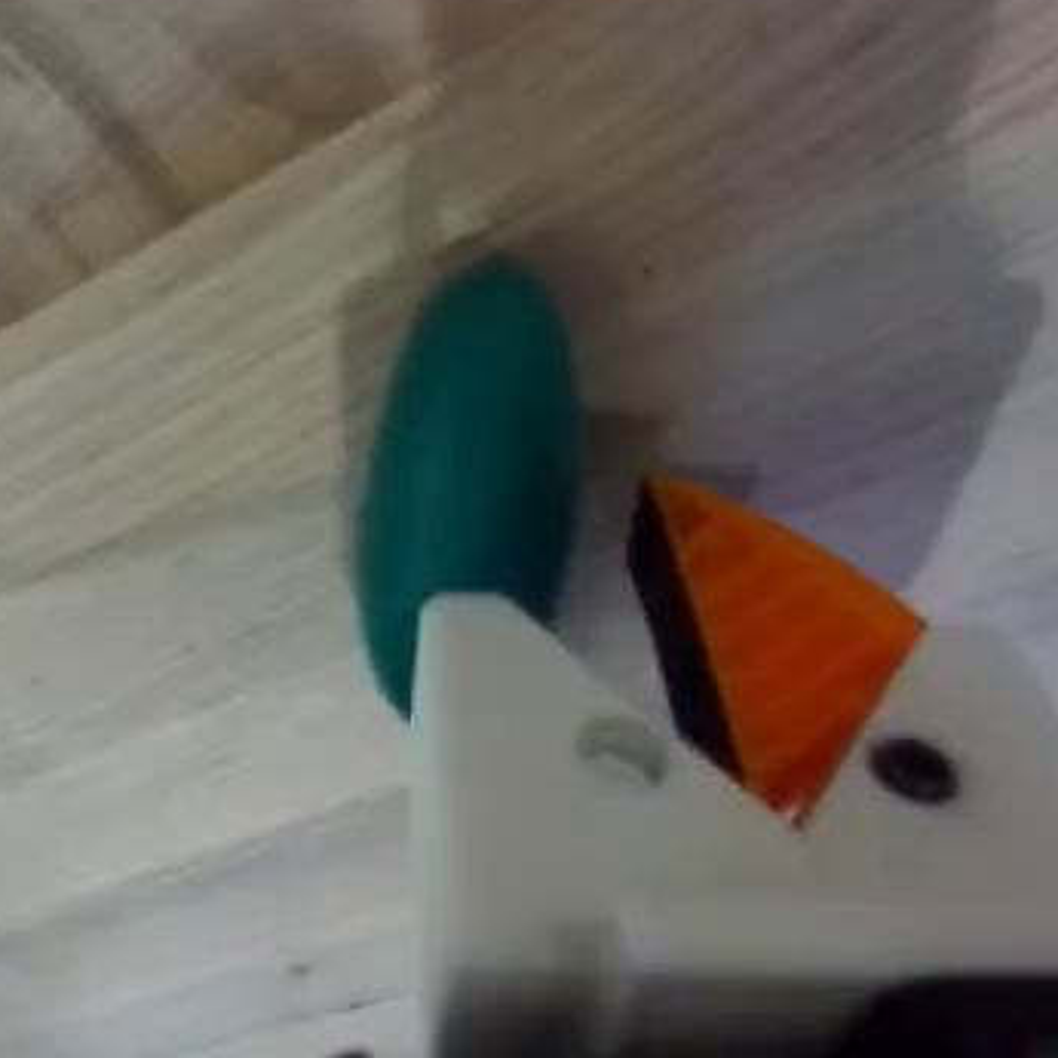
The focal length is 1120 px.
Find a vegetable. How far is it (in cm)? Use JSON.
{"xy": [464, 458], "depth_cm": 18.0}
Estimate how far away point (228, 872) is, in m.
0.252
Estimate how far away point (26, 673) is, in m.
0.218
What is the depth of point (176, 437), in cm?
18.7
